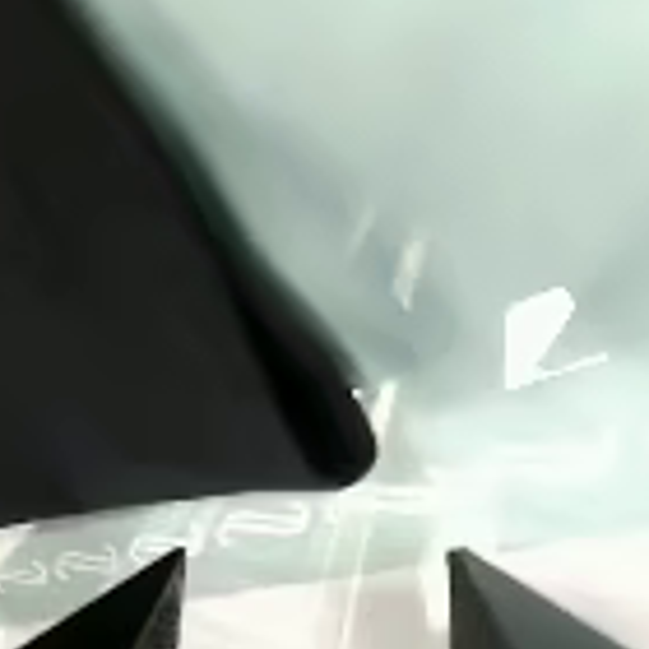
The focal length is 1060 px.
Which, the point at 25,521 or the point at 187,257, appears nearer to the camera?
the point at 187,257

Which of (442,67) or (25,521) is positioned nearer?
(442,67)

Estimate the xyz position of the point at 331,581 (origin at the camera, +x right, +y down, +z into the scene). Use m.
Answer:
(0.002, 0.062, 0.255)

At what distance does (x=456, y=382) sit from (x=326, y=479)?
0.05 m

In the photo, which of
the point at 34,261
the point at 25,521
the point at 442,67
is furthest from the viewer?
the point at 25,521

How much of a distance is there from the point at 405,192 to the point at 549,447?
0.06 m

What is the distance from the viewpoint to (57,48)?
16.7cm

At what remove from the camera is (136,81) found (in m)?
0.17

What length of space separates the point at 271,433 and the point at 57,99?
3.19 inches

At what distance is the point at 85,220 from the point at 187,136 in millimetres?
33

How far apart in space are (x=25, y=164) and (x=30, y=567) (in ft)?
0.55

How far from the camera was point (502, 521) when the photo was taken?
0.21 metres

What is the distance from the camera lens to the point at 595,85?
13.8cm

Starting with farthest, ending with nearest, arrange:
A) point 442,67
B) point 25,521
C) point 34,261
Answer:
1. point 25,521
2. point 34,261
3. point 442,67

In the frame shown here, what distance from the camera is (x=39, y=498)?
0.28 meters

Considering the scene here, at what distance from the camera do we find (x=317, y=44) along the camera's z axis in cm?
14.9

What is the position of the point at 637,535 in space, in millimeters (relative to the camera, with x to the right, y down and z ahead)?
(59, 40, 199)

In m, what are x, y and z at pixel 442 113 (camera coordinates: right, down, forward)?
(0.016, -0.029, 0.150)

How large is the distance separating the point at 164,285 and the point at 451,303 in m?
0.06

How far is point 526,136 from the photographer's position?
0.483 feet

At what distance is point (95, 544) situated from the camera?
28.8 centimetres

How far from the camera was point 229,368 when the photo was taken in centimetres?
20.8
